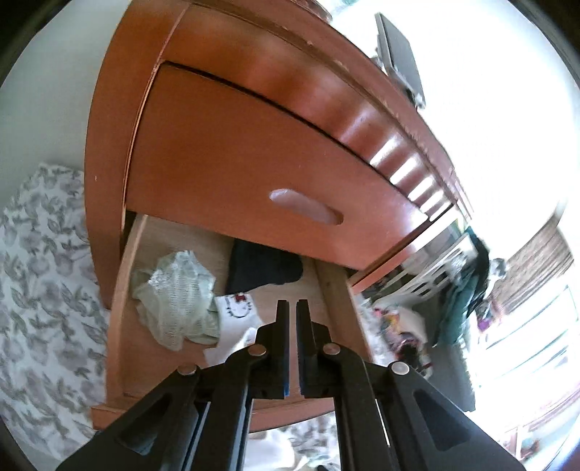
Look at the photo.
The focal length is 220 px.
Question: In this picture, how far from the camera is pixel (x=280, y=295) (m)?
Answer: 0.373 metres.

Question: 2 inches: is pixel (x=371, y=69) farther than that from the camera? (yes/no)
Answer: Yes.

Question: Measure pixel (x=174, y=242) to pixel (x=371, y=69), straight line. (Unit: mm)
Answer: 326 millimetres.

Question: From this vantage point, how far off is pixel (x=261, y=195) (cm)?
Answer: 21.1 centimetres.

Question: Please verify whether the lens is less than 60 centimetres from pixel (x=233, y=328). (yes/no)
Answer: Yes.

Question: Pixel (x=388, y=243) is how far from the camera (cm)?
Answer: 32.7 centimetres.

